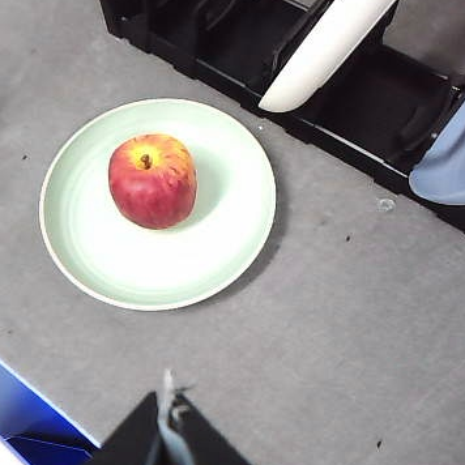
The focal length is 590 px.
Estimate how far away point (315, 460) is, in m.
0.430
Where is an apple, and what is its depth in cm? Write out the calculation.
Position in the image: (152, 176)
Edges: (152, 133), (152, 227)
Apparent size = 227 - 133 = 94 px
Physical size ≈ 7.3 cm
Distance = focal length * physical size / apparent size = 590 * 7.3 / 94 = 45.8 cm
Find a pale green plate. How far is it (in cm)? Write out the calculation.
Position in the image: (128, 265)
Edges: (39, 205), (274, 205)
Apparent size = 274 - 39 = 235 px
Physical size ≈ 19.7 cm
Distance = focal length * physical size / apparent size = 590 * 19.7 / 235 = 49.5 cm
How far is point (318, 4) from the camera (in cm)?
48.3
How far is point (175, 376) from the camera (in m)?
0.464
